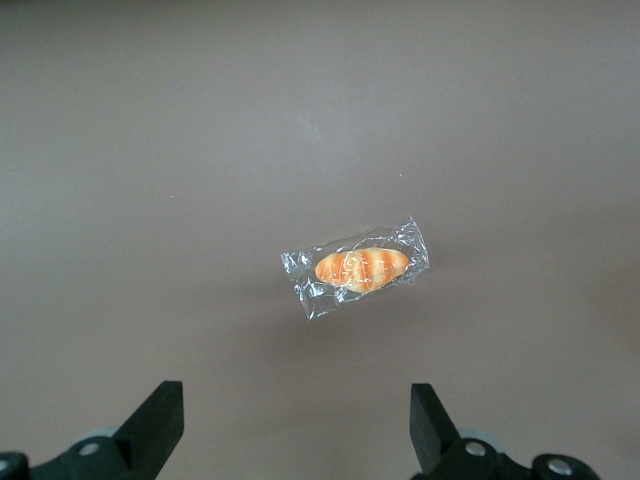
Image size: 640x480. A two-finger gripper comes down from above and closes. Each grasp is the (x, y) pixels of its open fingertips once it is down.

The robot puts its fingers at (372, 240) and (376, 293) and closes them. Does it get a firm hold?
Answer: Yes

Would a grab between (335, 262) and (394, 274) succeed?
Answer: No

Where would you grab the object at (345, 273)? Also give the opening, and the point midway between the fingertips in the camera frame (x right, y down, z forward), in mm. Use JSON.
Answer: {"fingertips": [[358, 238], [371, 296]], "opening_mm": 89, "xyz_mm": [62, 34, 571]}

